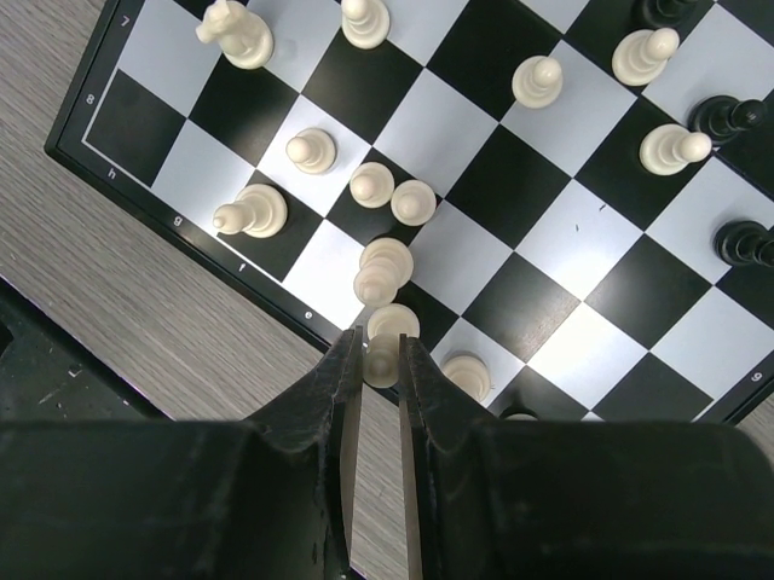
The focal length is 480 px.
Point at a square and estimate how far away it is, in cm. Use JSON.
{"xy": [437, 132], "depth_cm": 16.3}
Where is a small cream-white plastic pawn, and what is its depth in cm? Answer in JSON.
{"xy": [538, 79], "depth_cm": 13.5}
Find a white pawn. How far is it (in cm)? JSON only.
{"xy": [641, 57], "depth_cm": 13.5}
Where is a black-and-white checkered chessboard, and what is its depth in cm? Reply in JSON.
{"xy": [569, 268], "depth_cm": 16.9}
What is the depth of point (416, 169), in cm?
16.7
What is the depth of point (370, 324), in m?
0.172
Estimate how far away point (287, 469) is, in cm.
4.5
